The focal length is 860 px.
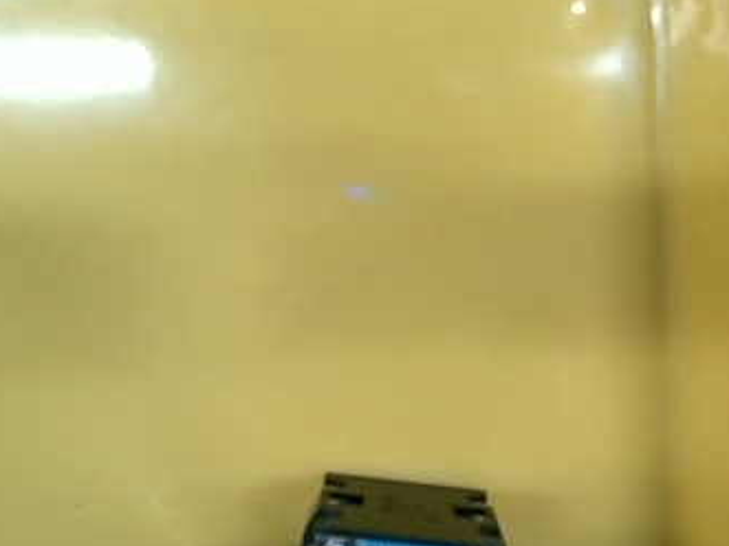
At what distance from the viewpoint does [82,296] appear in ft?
0.54

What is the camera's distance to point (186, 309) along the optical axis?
16.4 centimetres

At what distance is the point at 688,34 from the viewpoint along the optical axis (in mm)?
150

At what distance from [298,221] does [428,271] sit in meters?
0.03

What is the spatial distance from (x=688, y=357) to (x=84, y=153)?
0.12m

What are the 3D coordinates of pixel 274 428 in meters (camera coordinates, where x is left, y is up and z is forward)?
(0.017, -0.030, 0.167)

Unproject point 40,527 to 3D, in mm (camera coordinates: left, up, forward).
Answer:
(63, -50, 171)

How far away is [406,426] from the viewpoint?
166 mm

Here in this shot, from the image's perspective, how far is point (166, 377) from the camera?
166 mm

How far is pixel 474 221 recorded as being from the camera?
0.16 metres

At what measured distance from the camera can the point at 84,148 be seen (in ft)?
0.53

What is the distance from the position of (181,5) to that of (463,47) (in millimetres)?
51

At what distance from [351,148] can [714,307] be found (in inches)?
2.91

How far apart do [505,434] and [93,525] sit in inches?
3.26

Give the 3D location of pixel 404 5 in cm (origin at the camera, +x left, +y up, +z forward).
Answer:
(-0.7, 4.8, 15.6)

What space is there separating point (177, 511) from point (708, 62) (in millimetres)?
131

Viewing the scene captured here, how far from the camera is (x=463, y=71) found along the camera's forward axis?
0.515 ft

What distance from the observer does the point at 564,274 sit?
161mm
